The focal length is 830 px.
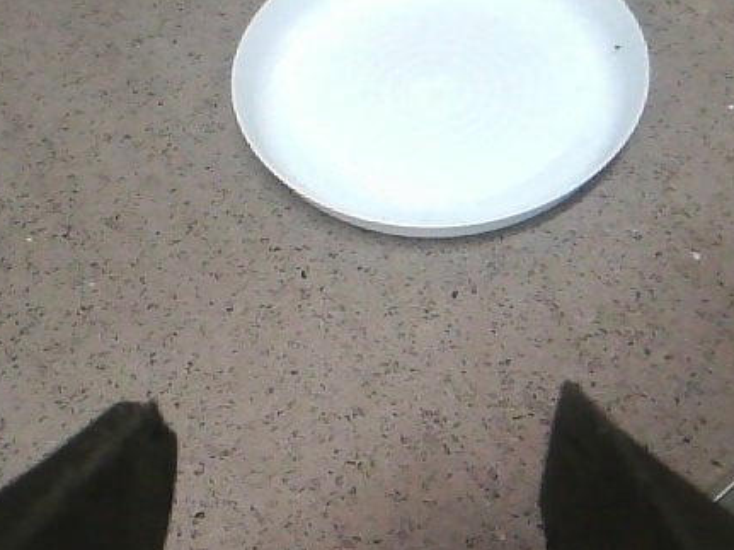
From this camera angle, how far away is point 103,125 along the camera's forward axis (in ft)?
1.29

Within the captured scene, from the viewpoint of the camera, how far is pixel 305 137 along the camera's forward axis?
375 millimetres

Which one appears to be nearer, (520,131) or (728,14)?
(520,131)

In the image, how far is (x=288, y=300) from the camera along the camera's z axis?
334mm

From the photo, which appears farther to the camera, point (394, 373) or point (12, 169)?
point (12, 169)

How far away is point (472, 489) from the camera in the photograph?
288mm

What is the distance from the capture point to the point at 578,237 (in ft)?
1.11

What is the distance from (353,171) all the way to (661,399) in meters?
0.16

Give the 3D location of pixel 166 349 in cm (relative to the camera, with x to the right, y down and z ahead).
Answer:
(-7.9, 2.9, 32.6)

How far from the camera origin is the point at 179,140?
1.265ft

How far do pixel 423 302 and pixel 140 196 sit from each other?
137 mm

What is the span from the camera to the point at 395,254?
1.123ft

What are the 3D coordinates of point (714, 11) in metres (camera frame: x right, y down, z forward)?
(0.166, -0.126, 0.403)

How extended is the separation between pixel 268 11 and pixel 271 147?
79mm

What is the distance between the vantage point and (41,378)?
12.73 inches

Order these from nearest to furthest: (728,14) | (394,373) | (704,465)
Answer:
(704,465), (394,373), (728,14)

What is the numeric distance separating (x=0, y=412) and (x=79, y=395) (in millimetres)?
30

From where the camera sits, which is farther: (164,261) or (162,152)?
(162,152)

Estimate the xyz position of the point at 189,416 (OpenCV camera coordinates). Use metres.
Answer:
(-0.066, 0.053, 0.310)

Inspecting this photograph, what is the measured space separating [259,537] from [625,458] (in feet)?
0.69

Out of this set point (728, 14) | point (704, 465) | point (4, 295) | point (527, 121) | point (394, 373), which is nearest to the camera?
point (704, 465)

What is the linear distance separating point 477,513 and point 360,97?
0.647 ft

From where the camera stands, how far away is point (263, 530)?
285 millimetres
